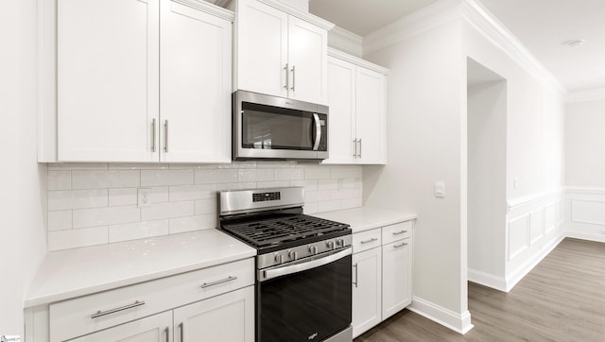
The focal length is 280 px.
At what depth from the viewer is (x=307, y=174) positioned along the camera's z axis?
106 inches

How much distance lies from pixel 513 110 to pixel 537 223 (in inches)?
75.9

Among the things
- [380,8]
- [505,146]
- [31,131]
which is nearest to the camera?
[31,131]

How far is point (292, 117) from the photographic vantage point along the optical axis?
2.07m

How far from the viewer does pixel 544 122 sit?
435 centimetres

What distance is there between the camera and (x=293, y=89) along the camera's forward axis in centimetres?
208

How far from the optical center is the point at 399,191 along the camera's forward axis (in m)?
2.84

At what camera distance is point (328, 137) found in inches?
91.1

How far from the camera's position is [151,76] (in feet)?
5.11

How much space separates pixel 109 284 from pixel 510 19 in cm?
380

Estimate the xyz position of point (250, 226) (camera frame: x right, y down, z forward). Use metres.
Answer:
(-0.37, 0.40, 2.01)

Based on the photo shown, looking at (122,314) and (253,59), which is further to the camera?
(253,59)

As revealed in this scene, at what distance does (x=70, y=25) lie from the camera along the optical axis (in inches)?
52.6

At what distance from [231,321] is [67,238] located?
1.04 m

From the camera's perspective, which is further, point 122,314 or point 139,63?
point 139,63

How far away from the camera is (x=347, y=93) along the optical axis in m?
2.62

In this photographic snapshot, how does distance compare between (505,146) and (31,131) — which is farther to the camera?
(505,146)

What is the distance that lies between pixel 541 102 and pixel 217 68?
4.83 m

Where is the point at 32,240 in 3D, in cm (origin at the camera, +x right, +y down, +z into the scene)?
(-115, 30, 119)

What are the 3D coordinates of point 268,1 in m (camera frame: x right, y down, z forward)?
(-0.23, -1.18, 1.93)

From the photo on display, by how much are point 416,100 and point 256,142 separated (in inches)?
67.3

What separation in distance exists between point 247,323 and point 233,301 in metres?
0.16

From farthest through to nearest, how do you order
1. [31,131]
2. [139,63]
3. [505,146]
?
[505,146] → [139,63] → [31,131]
